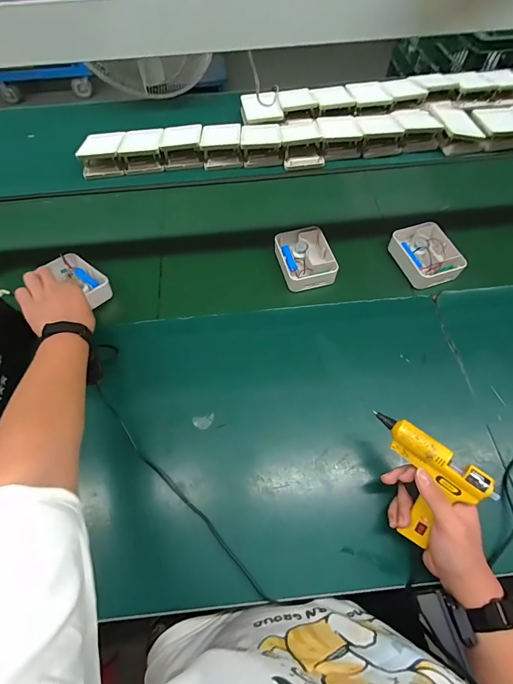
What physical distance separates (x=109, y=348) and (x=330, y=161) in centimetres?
69.5

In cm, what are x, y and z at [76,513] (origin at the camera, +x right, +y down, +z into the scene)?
(-17.1, 16.2, 31.6)

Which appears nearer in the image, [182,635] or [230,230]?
[182,635]

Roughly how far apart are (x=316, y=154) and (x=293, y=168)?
0.063 meters

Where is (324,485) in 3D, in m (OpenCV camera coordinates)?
(0.099, 0.208, 0.485)

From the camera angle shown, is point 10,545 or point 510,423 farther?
point 510,423

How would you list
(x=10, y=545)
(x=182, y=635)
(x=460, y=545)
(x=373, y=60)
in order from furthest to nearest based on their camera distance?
(x=373, y=60) → (x=182, y=635) → (x=460, y=545) → (x=10, y=545)

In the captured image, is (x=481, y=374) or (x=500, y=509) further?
(x=481, y=374)

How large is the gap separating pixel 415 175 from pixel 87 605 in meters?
0.936

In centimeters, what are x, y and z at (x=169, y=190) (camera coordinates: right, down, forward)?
(-22.9, -39.9, 88.0)

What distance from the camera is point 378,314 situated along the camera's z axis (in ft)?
1.997

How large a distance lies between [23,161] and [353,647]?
1436mm

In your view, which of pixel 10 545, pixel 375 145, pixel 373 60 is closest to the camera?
pixel 10 545

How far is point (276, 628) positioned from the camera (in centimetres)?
38.8

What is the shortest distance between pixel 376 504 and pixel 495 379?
0.293m

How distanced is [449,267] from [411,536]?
499 mm

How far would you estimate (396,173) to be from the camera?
0.775 m

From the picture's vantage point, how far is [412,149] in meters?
0.866

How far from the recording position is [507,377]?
1.806 ft

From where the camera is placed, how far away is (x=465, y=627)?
362 mm

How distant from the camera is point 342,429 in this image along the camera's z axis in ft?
1.889

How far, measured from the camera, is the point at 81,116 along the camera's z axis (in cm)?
108.0

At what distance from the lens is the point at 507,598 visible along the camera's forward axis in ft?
1.199
